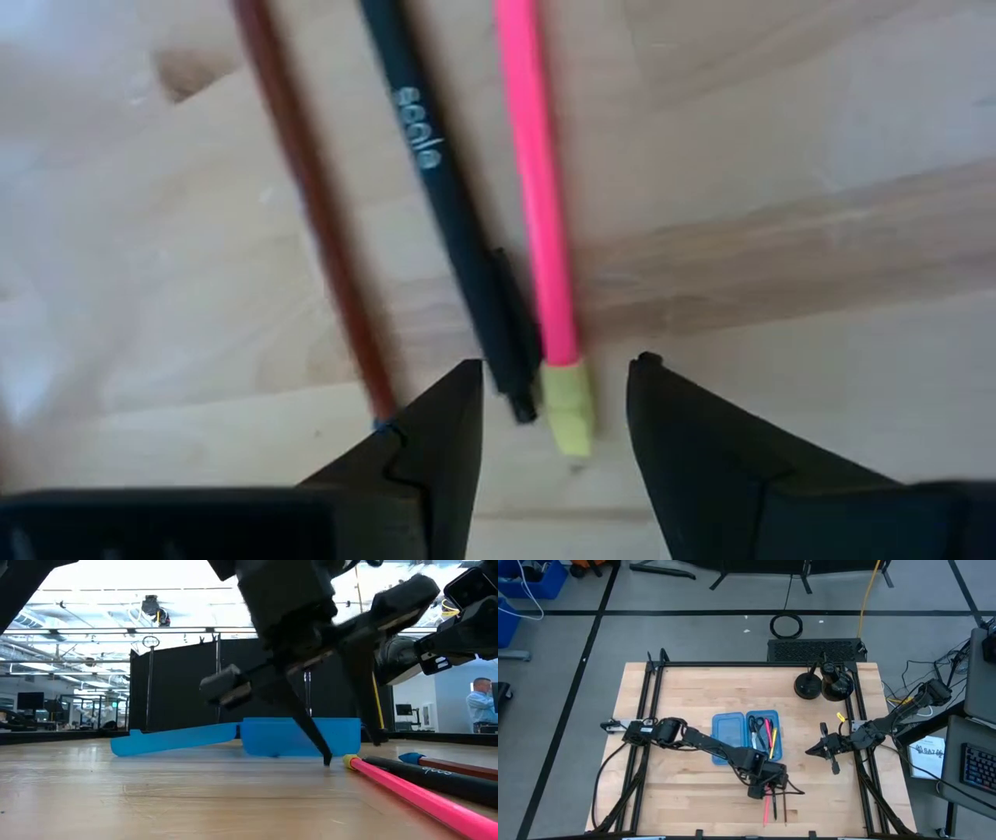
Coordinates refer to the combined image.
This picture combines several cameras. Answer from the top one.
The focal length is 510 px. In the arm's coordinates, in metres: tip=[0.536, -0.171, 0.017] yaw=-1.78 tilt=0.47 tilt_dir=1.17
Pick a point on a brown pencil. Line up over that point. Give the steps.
Brown pencil: pixel (312, 218)
Spot straight below the gripper: (558, 364)
Error right in the picture ≈ -0.076 m
Error up in the picture ≈ 0.029 m
Picture right, in the arm's axes = (cos(yaw), sin(yaw)) = (cos(-1.78), sin(-1.78)) = (-0.208, -0.978)
Picture up, in the arm's axes = (-sin(yaw), cos(yaw)) = (0.978, -0.208)
Move = error right × picture right + error up × picture up = -0.076 × (-0.208, -0.978) + 0.029 × (0.978, -0.208) = (0.044, 0.068) m
Target = tip + move = (0.536, -0.171) + (0.044, 0.068) = (0.580, -0.103) m
Distance to move = √(0.044² + 0.068²) = 0.081 m
Lined up before the move (within 0.02 m)? 0.081 ≥ 0.02, so no
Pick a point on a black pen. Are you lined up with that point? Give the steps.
Black pen: pixel (443, 202)
Spot straight below the gripper: (558, 364)
Error right in the picture ≈ -0.028 m
Error up in the picture ≈ 0.036 m
Picture right, in the arm's axes = (cos(yaw), sin(yaw)) = (cos(-1.78), sin(-1.78)) = (-0.208, -0.978)
Picture up, in the arm's axes = (-sin(yaw), cos(yaw)) = (0.978, -0.208)
Move = error right × picture right + error up × picture up = -0.028 × (-0.208, -0.978) + 0.036 × (0.978, -0.208) = (0.041, 0.020) m
Target = tip + move = (0.536, -0.171) + (0.041, 0.020) = (0.577, -0.151) m
Distance to move = √(0.041² + 0.020²) = 0.046 m
Lined up (within 0.02 m)? 0.046 ≥ 0.02, so no
